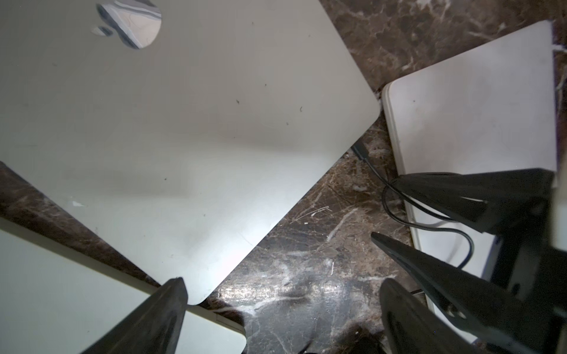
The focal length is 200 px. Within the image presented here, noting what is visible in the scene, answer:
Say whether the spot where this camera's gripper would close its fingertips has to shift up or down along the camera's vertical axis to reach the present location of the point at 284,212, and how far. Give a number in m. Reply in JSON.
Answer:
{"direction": "up", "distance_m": 0.024}

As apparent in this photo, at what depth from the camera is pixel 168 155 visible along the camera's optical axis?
13.2 centimetres

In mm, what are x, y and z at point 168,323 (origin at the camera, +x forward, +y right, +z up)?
(82, -47, -57)

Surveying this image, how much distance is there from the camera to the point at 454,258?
0.704ft

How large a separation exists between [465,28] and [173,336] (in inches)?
12.83

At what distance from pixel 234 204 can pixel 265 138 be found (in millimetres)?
51

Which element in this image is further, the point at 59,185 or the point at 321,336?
the point at 321,336

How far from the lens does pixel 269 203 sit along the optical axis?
155 millimetres

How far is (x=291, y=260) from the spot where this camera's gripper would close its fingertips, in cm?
8.8

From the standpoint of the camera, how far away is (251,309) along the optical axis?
17.6 centimetres

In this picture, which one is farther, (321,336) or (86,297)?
(321,336)

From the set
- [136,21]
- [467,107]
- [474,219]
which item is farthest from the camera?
[467,107]

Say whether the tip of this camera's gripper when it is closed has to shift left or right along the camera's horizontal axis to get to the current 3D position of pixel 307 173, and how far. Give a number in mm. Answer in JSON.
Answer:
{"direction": "right", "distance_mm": 21}

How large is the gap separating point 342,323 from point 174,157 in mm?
218

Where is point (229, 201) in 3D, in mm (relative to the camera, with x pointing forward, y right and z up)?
(146, -38, -17)

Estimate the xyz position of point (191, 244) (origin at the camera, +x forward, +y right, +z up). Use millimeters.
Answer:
(143, -64, -46)

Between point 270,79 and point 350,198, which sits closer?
point 270,79

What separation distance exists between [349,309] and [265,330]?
0.289ft

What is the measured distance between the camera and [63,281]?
125mm

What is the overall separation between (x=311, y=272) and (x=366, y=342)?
0.352ft

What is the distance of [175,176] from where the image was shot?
0.135m

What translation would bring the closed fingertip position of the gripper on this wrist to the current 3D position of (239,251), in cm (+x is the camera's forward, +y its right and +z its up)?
(5.8, -3.2, -0.4)

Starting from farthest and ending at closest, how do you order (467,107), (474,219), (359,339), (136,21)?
(359,339) → (467,107) → (474,219) → (136,21)

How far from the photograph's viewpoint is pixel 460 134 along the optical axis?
7.71 inches

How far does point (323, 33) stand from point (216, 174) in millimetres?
127

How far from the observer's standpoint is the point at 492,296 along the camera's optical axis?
0.100 meters

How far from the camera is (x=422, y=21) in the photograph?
0.605ft
